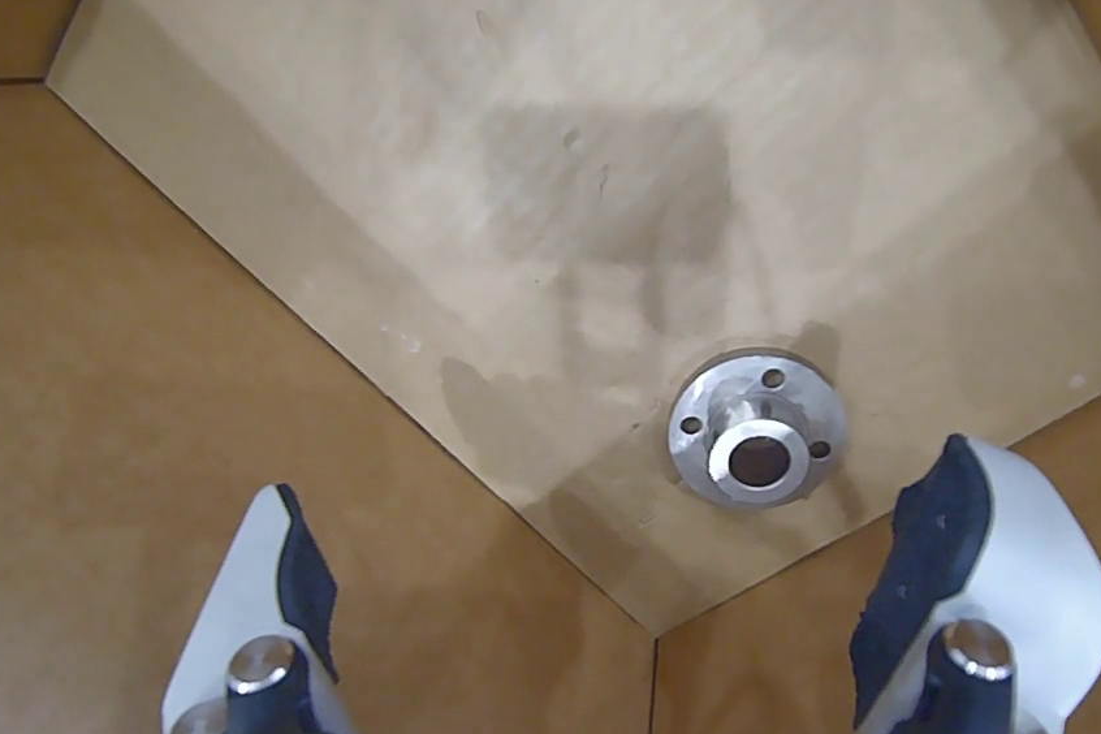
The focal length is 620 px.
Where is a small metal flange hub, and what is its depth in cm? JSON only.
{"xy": [756, 431], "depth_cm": 18.0}
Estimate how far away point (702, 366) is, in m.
0.194
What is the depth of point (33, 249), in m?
0.150
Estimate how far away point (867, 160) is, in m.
0.161
